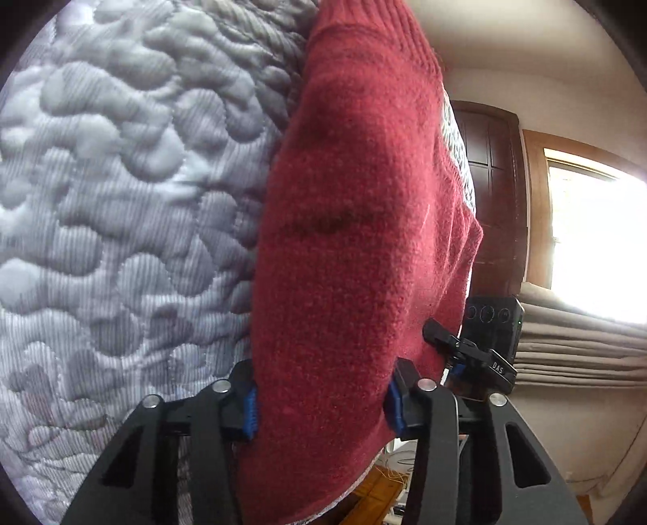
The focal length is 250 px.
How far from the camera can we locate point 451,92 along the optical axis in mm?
1085

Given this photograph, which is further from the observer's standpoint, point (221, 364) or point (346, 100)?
point (221, 364)

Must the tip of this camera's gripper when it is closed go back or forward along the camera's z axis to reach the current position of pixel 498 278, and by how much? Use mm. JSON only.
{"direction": "forward", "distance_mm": 941}

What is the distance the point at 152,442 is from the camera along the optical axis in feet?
0.155

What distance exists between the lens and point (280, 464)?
0.255 feet

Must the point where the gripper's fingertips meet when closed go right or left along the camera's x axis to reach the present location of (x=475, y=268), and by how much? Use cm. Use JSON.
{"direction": "right", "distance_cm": 79.7}

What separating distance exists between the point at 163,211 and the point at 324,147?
0.065 metres

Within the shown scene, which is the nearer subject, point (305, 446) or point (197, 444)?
point (197, 444)

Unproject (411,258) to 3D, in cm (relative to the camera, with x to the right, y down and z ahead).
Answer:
(2.9, -0.6, 7.9)

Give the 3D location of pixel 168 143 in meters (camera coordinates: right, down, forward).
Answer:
(-0.060, -0.051, 0.071)

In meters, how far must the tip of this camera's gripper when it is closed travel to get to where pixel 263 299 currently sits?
0.054

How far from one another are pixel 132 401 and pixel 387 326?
0.108 m

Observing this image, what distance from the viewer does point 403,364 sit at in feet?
0.316

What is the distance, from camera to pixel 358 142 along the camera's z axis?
0.072 meters

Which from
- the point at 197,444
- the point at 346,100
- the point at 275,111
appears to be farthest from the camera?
the point at 275,111

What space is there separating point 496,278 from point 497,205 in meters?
0.384

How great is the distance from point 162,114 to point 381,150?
0.082m

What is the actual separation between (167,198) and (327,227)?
6.3cm

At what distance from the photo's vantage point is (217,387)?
77 mm

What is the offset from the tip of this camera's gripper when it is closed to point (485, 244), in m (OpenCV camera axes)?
(0.840, -0.197, 0.959)

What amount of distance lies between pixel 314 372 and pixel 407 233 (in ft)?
0.183

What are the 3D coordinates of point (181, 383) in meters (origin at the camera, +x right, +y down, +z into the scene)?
(-0.064, 0.049, 0.091)

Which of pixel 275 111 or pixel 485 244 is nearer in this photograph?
pixel 275 111

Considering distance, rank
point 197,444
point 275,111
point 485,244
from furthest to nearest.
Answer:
point 485,244 > point 275,111 > point 197,444

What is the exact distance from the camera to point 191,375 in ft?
0.306

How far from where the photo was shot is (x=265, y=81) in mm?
83

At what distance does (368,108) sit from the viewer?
2.79 inches
